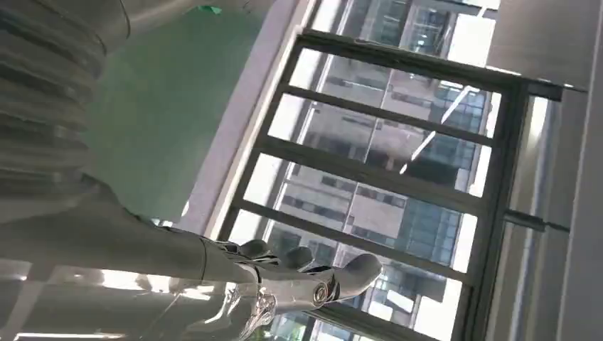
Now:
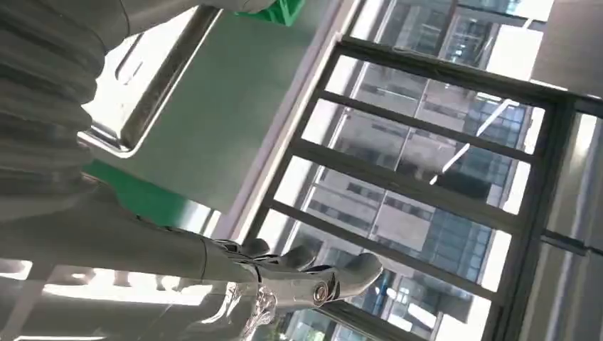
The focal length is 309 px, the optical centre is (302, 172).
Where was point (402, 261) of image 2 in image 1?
[377, 252]
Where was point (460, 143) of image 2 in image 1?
[427, 131]
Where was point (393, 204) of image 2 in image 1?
[367, 194]
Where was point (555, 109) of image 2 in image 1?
[510, 93]
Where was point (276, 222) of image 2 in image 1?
[249, 222]
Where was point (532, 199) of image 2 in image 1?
[495, 182]
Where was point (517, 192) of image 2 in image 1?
[481, 176]
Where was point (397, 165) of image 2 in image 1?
[367, 157]
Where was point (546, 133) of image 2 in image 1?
[504, 116]
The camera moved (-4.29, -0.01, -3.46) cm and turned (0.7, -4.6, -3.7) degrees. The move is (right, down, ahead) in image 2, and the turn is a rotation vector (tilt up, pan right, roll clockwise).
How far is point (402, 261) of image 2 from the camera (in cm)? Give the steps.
In image 1: (377, 252)
Lens distortion: small
Corrected for the turn = (377, 252) rotated by (-0.7, 4.6, 3.7) degrees = (398, 264)
Disparity in x = 398 − 402 = -4 px, too small to triangulate
Estimated depth ≈ 254.5 cm
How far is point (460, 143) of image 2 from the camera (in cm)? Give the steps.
In image 1: (427, 131)
Lens distortion: small
Corrected for the turn = (427, 131) rotated by (-0.7, 4.6, 3.7) degrees = (459, 143)
Disparity in x = 459 − 460 = -1 px, too small to triangulate
Estimated depth ≈ 275.7 cm
